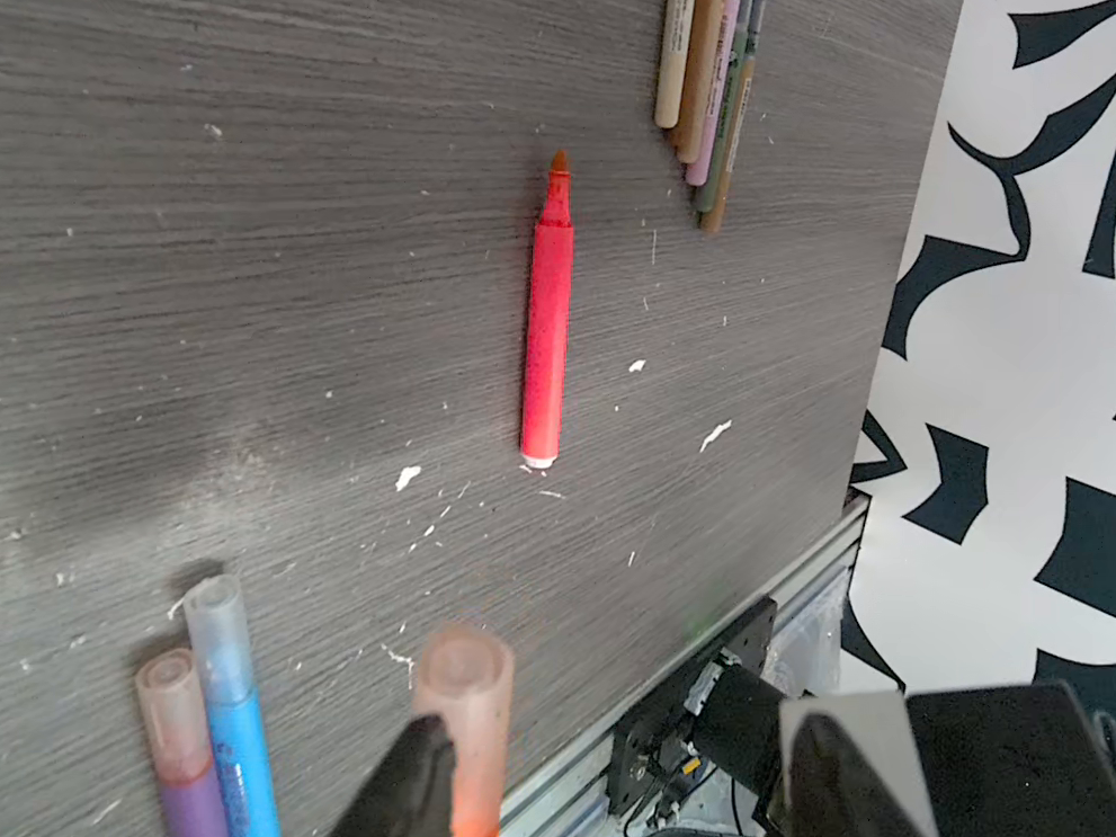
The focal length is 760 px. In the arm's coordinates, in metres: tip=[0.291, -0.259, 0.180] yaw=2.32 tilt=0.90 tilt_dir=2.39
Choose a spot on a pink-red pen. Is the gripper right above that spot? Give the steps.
Pink-red pen: pixel (546, 344)
Spot straight below the gripper: (460, 653)
Gap right in the image ≈ 0.145 m
Gap up in the image ≈ -0.036 m, after correcting for the viewing angle (in raw pixels, the point is above the landing spot)
Image right, in the arm's axes = (cos(yaw), sin(yaw)) = (cos(2.32), sin(2.32)) = (-0.681, 0.732)
Image up, in the arm's axes = (-sin(yaw), cos(yaw)) = (-0.732, -0.681)
Move = gap right × image right + gap up × image up = 0.145 × (-0.681, 0.732) + (-0.036) × (-0.732, -0.681) = (-0.072, 0.131) m
Target = tip + move = (0.291, -0.259) + (-0.072, 0.131) = (0.219, -0.128) m
Length of the move = √((-0.072)² + 0.131²) = 0.149 m
Lined up (within 0.02 m)? 0.149 ≥ 0.02, so no
